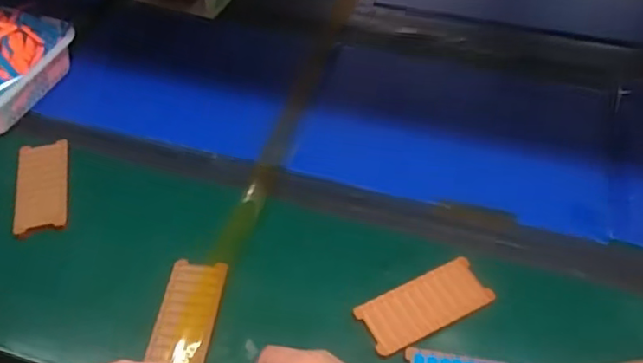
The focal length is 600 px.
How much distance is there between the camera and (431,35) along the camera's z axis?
3.917ft

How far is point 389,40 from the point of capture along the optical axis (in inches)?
49.13

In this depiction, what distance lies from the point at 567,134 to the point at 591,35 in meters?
0.190

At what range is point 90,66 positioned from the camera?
1.212 metres

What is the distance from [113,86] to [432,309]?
834 mm

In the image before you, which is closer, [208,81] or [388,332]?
[388,332]

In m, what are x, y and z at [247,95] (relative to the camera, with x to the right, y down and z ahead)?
(-0.169, -0.194, 1.351)

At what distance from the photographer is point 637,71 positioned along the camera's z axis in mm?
1038

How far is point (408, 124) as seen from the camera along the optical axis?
1.126 meters

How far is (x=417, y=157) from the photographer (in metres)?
1.114

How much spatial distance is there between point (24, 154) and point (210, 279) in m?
0.411

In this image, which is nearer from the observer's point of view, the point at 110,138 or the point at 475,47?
the point at 110,138

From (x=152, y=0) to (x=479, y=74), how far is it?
69.4 centimetres

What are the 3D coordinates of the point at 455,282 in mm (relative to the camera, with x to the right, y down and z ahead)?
(181, 137, 804)

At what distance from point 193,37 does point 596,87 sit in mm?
808

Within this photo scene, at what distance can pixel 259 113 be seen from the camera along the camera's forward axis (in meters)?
1.363

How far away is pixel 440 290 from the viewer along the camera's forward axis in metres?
0.799

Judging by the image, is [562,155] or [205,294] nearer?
[205,294]

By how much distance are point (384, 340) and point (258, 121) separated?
734 millimetres

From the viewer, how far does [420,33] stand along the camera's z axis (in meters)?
1.199

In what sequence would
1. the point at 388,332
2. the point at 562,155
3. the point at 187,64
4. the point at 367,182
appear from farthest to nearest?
the point at 187,64, the point at 367,182, the point at 562,155, the point at 388,332

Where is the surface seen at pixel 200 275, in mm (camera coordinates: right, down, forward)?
(-166, 128, 812)

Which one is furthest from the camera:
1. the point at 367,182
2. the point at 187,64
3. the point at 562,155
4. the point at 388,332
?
the point at 187,64
